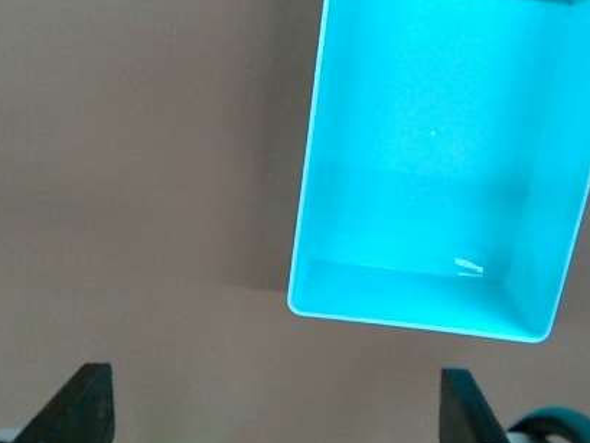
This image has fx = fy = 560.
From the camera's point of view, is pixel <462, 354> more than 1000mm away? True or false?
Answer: False
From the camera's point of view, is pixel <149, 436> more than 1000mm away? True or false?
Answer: False
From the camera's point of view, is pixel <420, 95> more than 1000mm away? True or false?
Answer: False
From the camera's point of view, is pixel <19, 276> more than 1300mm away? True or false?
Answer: False
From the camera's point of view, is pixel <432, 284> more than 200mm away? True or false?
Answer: True
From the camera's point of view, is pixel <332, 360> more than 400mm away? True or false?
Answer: True
